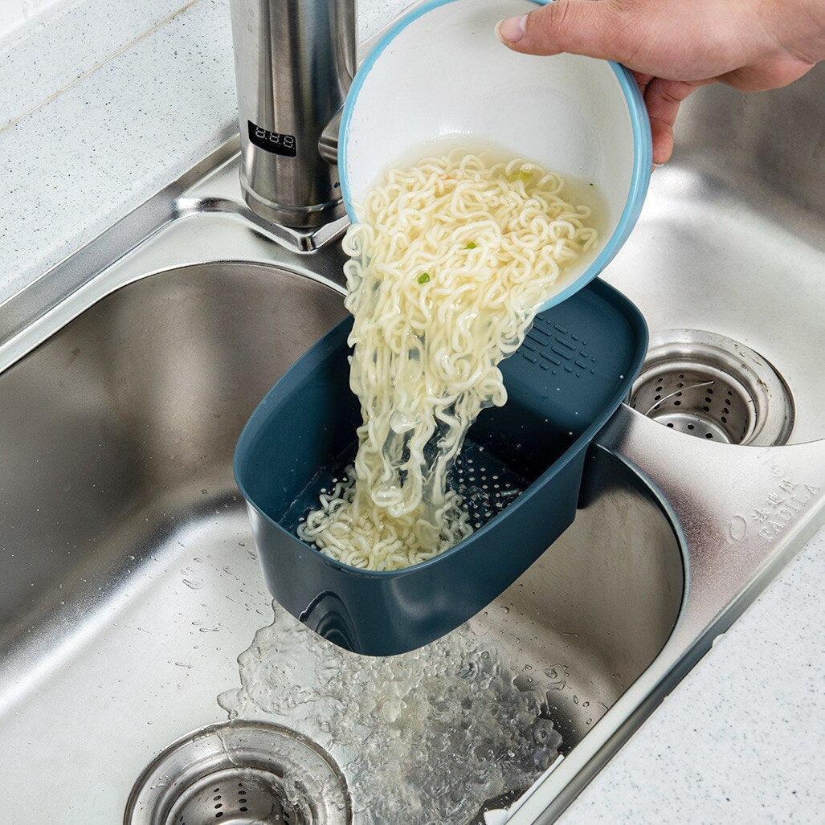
distance camera pixel <198, 223>
Answer in a sentence.
That's 0.985m.
Say the depth of the digital temperature readout. Tell me briefly.
Looks like 0.928m.
How far is the perforated strainer @ <492, 455> to the digital temperature readout @ <271, 140>? Tell me briefly.
Estimated: 0.217m.
Looking at this photo, is pixel <811, 691> farther from the camera than the perforated strainer @ <492, 455>?
No.
Which one is closer to the lens, pixel <491, 280> or pixel <784, 198>, in this image? Answer in a sentence.
Pixel <491, 280> is closest.
